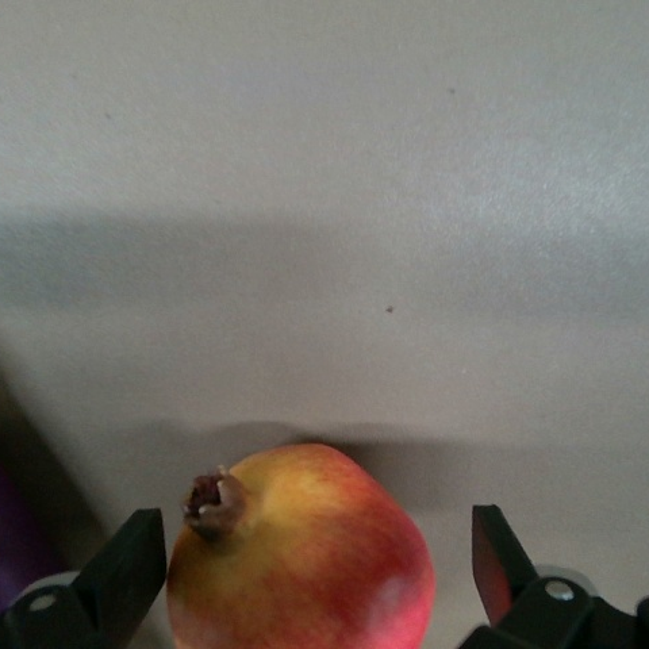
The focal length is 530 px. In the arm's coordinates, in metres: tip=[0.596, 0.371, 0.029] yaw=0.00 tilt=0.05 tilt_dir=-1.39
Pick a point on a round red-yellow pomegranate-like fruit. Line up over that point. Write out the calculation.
Round red-yellow pomegranate-like fruit: pixel (298, 555)
Where the gripper would land: (319, 517)
Offset right in the picture ≈ -0.003 m
Offset up in the picture ≈ 0.009 m (measured parallel to the ground, though from here the point appears below the landing spot)
Picture right, in the arm's axes = (cos(yaw), sin(yaw)) = (cos(0.00), sin(0.00)) = (1.000, 0.000)
Picture up, in the arm's axes = (-sin(yaw), cos(yaw)) = (0.000, 1.000)
Move = offset right × picture right + offset up × picture up = -0.003 × (1.000, 0.000) + 0.009 × (0.000, 1.000) = (-0.003, 0.009) m
Goal = tip + move = (0.596, 0.371) + (-0.003, 0.009) = (0.593, 0.380) m
Length of the move = √((-0.003)² + 0.009²) = 0.009 m
Lined up to begin with (within 0.02 m)? 0.009 < 0.02, so yes
